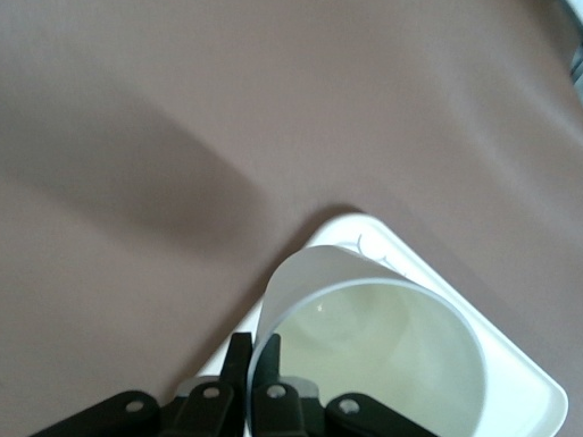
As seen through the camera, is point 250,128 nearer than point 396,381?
No

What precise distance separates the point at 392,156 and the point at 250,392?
0.215 metres

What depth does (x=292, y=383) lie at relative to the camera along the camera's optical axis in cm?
13.1

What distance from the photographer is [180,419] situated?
104mm

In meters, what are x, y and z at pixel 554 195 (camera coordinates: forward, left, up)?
(0.355, -0.210, 0.018)

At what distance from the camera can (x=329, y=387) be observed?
0.199 meters

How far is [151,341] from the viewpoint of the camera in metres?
0.286

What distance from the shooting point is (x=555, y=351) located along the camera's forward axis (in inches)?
15.57

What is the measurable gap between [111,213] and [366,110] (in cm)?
17.4

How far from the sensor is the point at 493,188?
1.103ft

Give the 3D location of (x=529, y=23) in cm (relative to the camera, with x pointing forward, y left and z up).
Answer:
(31.2, -16.9, 14.0)

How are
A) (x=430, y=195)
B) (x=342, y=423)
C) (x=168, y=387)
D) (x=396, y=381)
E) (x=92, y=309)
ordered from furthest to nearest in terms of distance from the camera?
(x=430, y=195)
(x=168, y=387)
(x=92, y=309)
(x=396, y=381)
(x=342, y=423)

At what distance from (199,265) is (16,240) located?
4.18 inches

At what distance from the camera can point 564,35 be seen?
323mm

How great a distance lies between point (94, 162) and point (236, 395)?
180 mm

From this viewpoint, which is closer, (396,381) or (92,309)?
(396,381)

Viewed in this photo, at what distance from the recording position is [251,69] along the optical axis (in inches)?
10.42

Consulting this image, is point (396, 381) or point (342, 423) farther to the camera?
point (396, 381)

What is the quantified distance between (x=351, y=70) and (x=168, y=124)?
0.121m

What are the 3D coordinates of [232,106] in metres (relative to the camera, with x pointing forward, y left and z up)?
(0.266, 0.036, 0.069)

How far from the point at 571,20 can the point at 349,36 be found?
0.586 feet

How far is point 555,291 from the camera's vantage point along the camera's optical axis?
37.9 cm

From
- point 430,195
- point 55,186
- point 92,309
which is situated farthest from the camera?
point 430,195
